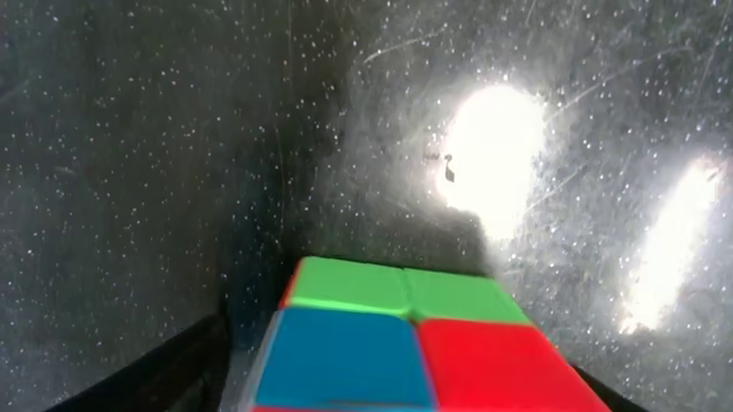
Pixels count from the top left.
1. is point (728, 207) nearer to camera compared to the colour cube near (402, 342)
no
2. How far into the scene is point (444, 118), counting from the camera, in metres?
0.086 metres
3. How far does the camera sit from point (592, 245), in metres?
0.095 metres
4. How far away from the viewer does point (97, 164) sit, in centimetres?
8.6 centimetres
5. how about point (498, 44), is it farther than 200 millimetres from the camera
no
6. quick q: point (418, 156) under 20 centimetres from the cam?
yes
